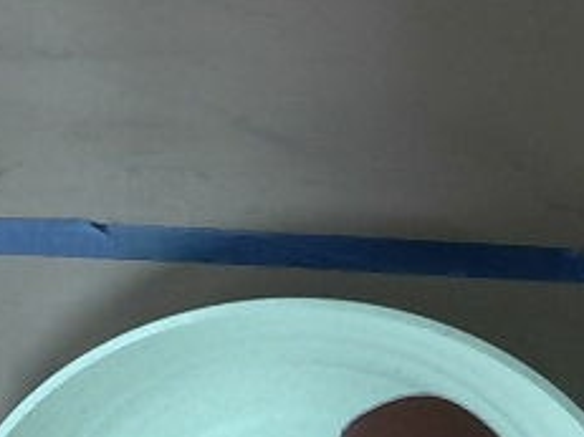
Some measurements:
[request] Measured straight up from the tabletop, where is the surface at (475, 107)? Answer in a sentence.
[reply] It's 0.0cm up.
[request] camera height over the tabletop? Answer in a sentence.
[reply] The camera is at 28.8cm.
